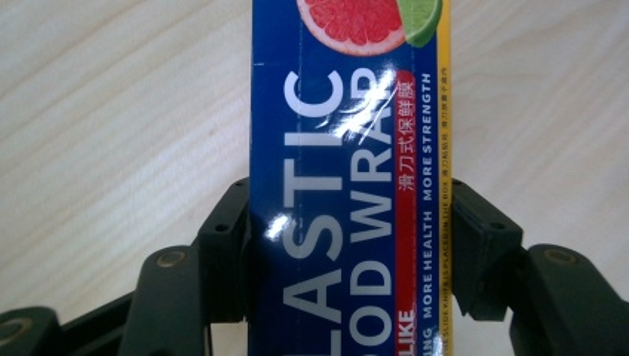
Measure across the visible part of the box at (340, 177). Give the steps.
Real span ≈ 5.2 cm
Edge pixels: (251, 177), (450, 177)
Span in the image = 450 - 251 = 199 px
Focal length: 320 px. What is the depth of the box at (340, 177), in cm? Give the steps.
Depth = focal length * real span / span in the image = 320 * 5.2 / 199 = 8.4 cm
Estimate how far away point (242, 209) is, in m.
0.08
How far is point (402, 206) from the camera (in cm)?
8.3
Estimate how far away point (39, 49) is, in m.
0.13
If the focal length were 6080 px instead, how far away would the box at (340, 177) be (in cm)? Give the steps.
Depth = focal length * real span / span in the image = 6080 * 5.2 / 199 = 158.9 cm
